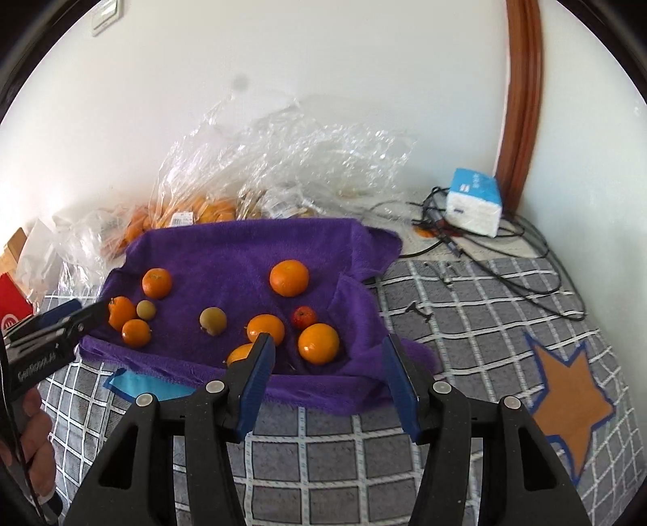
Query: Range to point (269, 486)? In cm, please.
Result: about 13.3 cm
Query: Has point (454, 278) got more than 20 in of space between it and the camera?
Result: no
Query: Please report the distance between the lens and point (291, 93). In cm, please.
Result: about 32.5 cm
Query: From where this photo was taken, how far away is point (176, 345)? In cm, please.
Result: about 21.8 cm
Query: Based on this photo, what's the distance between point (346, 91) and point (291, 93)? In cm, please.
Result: about 9.1 cm
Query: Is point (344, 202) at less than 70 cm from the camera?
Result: yes
